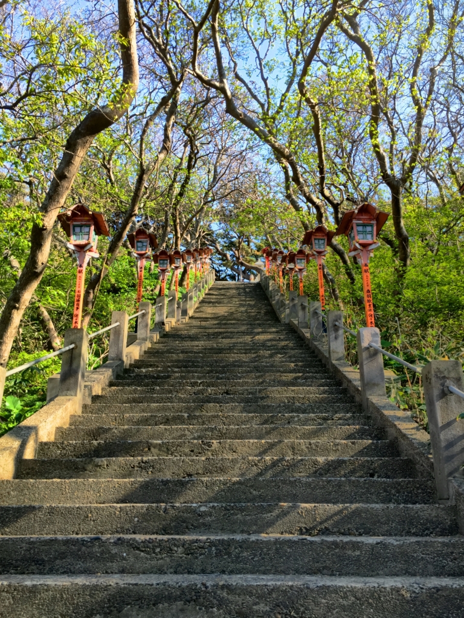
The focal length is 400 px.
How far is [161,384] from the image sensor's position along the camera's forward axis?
21.2ft

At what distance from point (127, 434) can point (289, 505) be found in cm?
217

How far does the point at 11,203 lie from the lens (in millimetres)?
10391

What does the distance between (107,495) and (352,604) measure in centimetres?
215

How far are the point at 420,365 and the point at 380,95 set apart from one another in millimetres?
8188

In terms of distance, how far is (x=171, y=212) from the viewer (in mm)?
14734

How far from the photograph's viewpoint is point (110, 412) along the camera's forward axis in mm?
5332

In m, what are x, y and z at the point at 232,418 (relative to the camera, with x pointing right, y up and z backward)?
(0.01, -1.38, -4.96)

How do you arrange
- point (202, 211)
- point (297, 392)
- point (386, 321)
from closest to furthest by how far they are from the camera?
point (297, 392) < point (386, 321) < point (202, 211)

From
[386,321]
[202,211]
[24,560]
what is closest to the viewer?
[24,560]

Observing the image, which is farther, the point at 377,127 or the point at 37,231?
the point at 377,127

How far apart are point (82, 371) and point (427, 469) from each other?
4.13 metres

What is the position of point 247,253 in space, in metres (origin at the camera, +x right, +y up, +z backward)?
(1.36, 4.93, -34.91)

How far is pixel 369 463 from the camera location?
3.91 meters

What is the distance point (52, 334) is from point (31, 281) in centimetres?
525

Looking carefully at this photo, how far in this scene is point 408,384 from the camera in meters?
6.59

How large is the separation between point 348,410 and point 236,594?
11.1 ft

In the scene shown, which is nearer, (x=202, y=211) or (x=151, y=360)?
(x=151, y=360)

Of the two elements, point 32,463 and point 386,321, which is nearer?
point 32,463

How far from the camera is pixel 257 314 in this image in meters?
14.8

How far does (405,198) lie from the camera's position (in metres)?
12.1

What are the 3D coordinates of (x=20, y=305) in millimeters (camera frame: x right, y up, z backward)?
(-3334, 52, -6234)

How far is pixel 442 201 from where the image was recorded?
41.6ft
